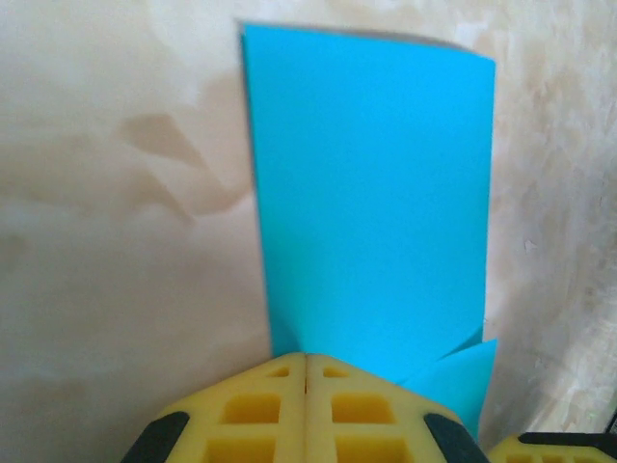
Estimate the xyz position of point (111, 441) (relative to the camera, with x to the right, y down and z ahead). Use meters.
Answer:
(-0.035, 0.038, 0.068)

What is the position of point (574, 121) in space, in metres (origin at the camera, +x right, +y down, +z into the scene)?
(0.145, -0.061, 0.200)

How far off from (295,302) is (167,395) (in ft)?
0.112

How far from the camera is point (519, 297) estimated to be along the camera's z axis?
0.587 ft

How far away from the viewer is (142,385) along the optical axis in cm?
7.1

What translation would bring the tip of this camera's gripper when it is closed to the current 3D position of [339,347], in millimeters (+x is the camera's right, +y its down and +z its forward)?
(9, -4, 9)

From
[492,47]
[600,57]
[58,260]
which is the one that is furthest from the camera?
[600,57]

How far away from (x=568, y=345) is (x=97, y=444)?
270 millimetres

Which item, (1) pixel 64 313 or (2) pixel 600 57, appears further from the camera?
(2) pixel 600 57

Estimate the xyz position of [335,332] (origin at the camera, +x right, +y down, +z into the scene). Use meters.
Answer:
(0.009, 0.026, 0.101)

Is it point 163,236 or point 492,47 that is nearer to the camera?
point 163,236

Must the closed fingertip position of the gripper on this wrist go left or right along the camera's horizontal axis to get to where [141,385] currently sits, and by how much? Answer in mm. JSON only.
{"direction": "left", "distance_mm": 31}

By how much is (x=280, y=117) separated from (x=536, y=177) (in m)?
0.148

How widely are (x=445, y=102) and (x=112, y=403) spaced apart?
0.121m

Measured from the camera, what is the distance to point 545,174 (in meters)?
0.183

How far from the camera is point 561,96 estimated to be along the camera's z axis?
0.185 metres

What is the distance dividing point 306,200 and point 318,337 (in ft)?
0.116

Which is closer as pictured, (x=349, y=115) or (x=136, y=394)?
(x=136, y=394)

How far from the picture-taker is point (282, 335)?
0.091 meters

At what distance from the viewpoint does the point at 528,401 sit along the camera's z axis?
204 millimetres

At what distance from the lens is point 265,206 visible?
0.273ft

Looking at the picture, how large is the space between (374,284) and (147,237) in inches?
2.56

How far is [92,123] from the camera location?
61mm

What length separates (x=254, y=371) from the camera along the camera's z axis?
8.1 centimetres

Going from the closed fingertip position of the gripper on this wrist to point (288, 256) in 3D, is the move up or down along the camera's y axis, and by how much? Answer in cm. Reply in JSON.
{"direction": "up", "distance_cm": 2.9}

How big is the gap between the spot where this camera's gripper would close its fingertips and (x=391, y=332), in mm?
36

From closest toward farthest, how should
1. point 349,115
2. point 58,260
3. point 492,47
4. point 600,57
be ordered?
point 58,260 < point 349,115 < point 492,47 < point 600,57
